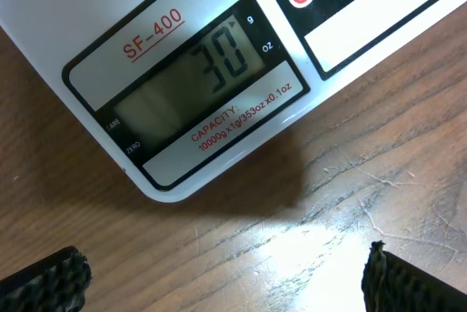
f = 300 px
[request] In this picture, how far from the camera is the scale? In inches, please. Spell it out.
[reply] four inches
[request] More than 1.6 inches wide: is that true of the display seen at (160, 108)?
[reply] no
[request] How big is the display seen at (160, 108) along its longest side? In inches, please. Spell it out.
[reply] two inches
